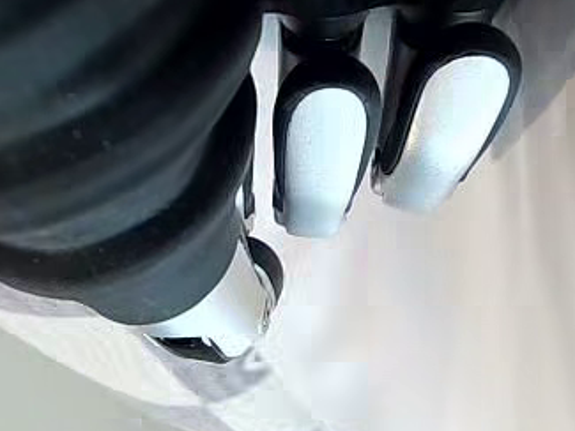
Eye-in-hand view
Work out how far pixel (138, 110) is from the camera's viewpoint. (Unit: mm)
The camera is 56 mm from pixel (138, 110).

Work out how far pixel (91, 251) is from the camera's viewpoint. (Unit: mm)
The camera is 67 mm from pixel (91, 251).

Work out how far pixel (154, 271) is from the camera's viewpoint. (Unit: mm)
The camera is 73 mm from pixel (154, 271).

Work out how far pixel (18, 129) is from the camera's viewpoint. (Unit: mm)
The camera is 52 mm from pixel (18, 129).

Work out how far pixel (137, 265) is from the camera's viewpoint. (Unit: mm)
The camera is 71 mm from pixel (137, 265).

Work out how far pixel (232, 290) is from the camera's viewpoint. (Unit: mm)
The camera is 95 mm from pixel (232, 290).

